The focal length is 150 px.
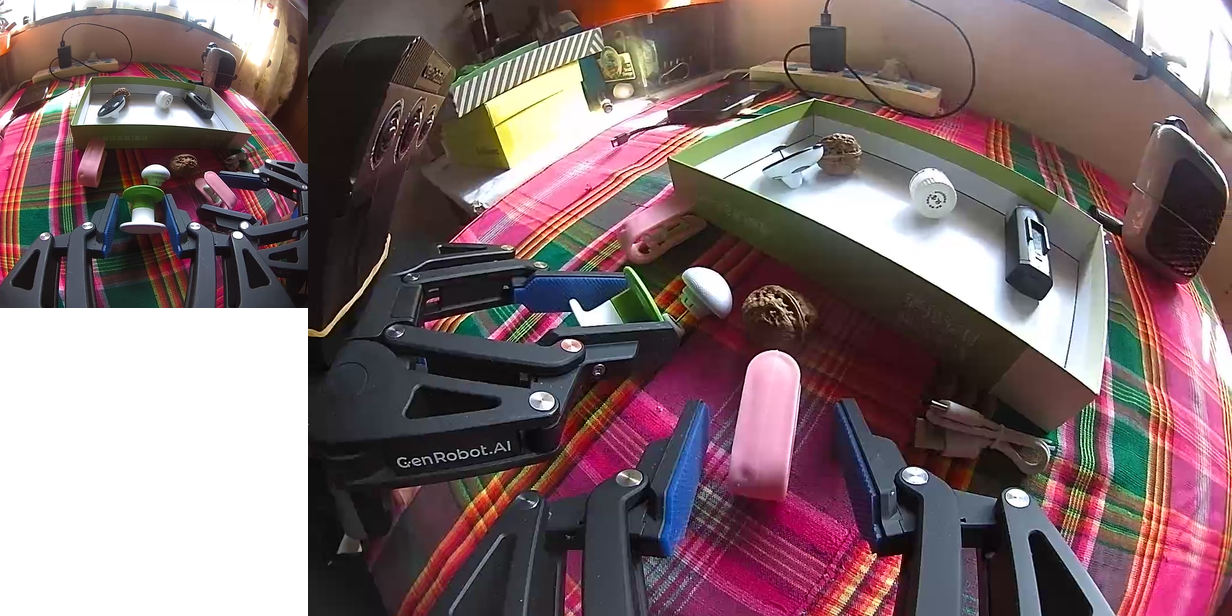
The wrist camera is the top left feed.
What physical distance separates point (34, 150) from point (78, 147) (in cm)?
6.9

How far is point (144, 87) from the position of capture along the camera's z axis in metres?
0.252

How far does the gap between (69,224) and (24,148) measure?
0.411 feet

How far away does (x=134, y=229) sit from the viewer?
89 millimetres

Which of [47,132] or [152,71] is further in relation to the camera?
[152,71]

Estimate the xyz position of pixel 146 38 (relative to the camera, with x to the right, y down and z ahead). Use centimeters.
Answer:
(-1.4, -42.1, 40.8)

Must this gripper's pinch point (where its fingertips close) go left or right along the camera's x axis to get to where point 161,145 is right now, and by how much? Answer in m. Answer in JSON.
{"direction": "right", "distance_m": 0.022}

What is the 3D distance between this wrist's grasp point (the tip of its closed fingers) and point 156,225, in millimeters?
45

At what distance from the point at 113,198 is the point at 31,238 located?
0.091 meters

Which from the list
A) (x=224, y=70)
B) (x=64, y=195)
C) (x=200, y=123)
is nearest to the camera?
(x=64, y=195)

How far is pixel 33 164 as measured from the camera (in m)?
0.127

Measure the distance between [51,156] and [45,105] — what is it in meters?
0.144

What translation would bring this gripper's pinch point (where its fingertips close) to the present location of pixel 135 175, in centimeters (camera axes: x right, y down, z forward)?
(-0.6, -2.0, 1.7)

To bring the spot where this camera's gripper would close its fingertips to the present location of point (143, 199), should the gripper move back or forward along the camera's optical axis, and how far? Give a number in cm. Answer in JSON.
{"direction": "back", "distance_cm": 2.3}

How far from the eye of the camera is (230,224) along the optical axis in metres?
0.096

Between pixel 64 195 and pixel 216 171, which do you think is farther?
pixel 216 171

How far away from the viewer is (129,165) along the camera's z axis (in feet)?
0.497

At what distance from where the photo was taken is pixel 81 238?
60mm

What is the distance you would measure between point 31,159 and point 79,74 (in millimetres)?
302

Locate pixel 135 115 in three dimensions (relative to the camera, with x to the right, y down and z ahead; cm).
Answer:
(-2.7, -5.8, 21.2)

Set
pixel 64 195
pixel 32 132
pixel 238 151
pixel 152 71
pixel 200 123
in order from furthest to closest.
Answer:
pixel 152 71
pixel 200 123
pixel 238 151
pixel 32 132
pixel 64 195

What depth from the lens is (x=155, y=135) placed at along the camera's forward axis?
154mm

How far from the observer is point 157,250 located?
3.95 inches

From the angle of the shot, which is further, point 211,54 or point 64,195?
point 211,54

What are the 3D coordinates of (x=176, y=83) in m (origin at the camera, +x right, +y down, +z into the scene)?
(0.045, -0.136, 0.259)

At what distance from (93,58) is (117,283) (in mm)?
492

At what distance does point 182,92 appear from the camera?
0.901 feet
